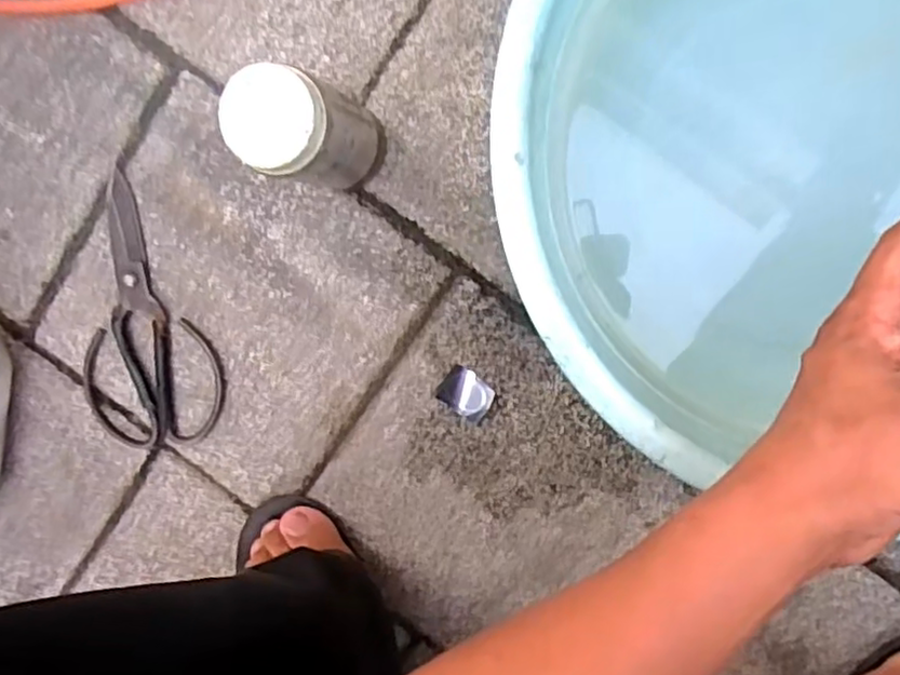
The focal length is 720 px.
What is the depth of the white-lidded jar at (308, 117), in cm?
44.2
